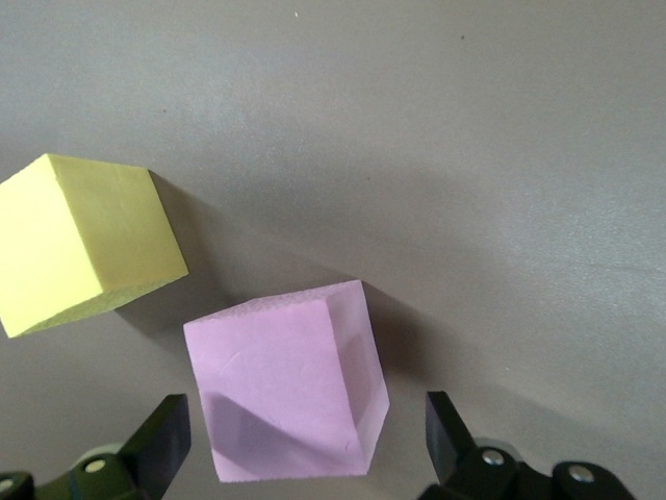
A scan reads the image's pixels row by row starting from the top. Which does it reach first, the yellow block @ column 88, row 244 or the pink block @ column 289, row 380?
The yellow block.
Scanning this photo from bottom to top, which of the pink block @ column 289, row 380 or the yellow block @ column 88, row 244 do you reach last?
The yellow block.
To crop this photo so the pink block @ column 289, row 380 stays in but the yellow block @ column 88, row 244 is cut off, which side should I trim from, right or left?
Left.
Which appears later when sweeping across the photo from right to left, the pink block @ column 289, row 380 or the yellow block @ column 88, row 244?
The yellow block.
